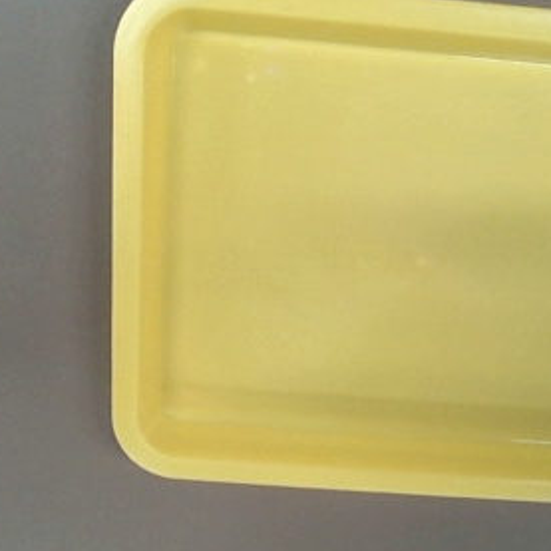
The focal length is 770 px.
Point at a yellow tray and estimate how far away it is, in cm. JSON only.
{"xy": [436, 237], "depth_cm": 42.3}
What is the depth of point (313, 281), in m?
0.430
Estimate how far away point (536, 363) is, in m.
0.450
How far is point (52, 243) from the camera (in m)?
0.422
